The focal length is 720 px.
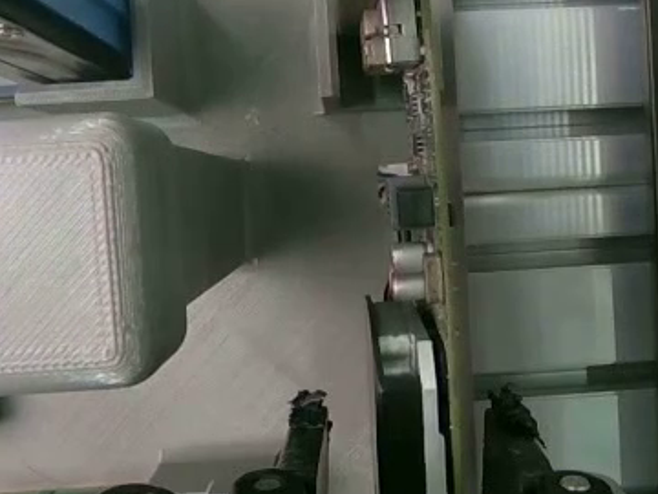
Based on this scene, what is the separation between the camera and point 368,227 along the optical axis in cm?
21.3

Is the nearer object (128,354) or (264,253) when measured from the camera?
(128,354)

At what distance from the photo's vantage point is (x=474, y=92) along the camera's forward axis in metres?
0.213

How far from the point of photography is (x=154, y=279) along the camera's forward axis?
0.252 feet

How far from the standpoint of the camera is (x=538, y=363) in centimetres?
22.0

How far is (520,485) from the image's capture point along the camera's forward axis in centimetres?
11.6

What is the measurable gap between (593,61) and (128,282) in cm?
17.9

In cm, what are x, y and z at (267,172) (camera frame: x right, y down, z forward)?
(-1.8, -2.2, 21.2)

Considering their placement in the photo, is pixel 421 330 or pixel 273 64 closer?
pixel 421 330

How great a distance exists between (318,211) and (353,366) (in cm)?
4.7

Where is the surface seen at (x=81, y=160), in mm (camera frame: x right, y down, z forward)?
(-24, -9, 73)

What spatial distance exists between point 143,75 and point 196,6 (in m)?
0.046

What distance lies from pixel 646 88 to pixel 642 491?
124mm

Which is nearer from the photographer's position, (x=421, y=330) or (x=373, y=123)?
(x=421, y=330)

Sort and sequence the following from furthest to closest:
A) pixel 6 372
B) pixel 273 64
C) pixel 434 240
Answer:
pixel 273 64, pixel 434 240, pixel 6 372

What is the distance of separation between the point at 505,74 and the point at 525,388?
9.7 centimetres

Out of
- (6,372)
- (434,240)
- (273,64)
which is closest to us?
(6,372)

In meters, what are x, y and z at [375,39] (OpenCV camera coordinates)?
(0.009, -0.040, 0.136)

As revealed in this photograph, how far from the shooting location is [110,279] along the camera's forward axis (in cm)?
7.3

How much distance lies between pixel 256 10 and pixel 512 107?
8.1cm

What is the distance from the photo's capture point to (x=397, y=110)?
0.210 meters

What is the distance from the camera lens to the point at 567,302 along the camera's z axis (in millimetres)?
218

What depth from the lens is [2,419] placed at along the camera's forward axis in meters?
0.218
